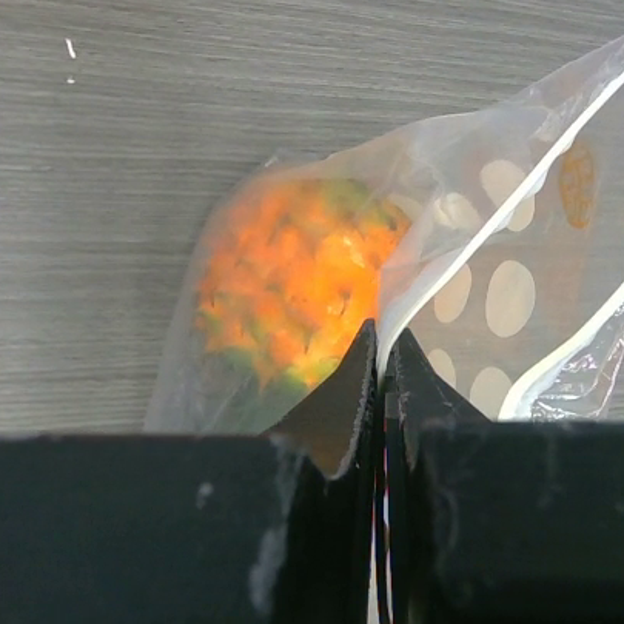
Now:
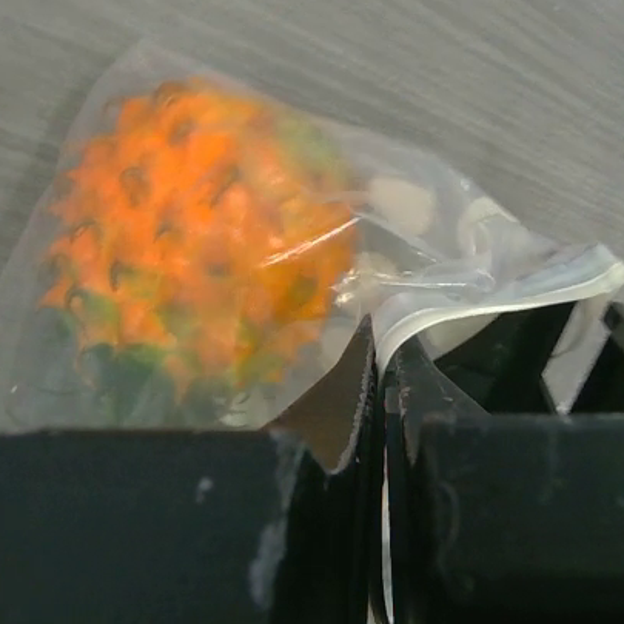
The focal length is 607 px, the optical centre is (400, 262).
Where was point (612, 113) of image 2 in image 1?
[620, 32]
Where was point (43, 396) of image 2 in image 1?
[166, 425]
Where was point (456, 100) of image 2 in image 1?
[445, 83]
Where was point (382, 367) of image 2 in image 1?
on the gripper
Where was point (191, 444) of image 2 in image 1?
on the gripper
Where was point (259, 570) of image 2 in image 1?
on the gripper
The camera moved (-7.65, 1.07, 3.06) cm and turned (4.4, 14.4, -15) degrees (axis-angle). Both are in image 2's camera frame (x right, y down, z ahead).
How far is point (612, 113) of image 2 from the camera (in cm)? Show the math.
Match in image 1: (620, 32)
Lens distortion: small
Without the rotation = (620, 32) rotated by (-4.4, -14.4, 15) degrees = (498, 136)
Shift in x = 498 - 612 = -114 px
Pixels from centre = 498 - 400 = 98 px
Depth = (focal length * move right - pixels from centre * move ahead) / shift = (607 * (-7.65) - 98 * 3.06) / (-114) = (-4643.55 - 299.88) / (-114) = -4943.43 / (-114) = 43.4 cm
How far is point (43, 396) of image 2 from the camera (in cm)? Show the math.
Match in image 1: (166, 425)
Lens distortion: small
Without the rotation = (166, 425) rotated by (-4.4, -14.4, 15) degrees = (-89, 405)
Shift in x = -89 - 43 = -132 px
Pixels from centre = -89 - 400 = -489 px
Depth = (focal length * move right - pixels from centre * move ahead) / shift = (607 * (-7.65) - (-489) * 3.06) / (-132) = (-4643.55 - (-1496.34)) / (-132) = -3147.21 / (-132) = 23.8 cm
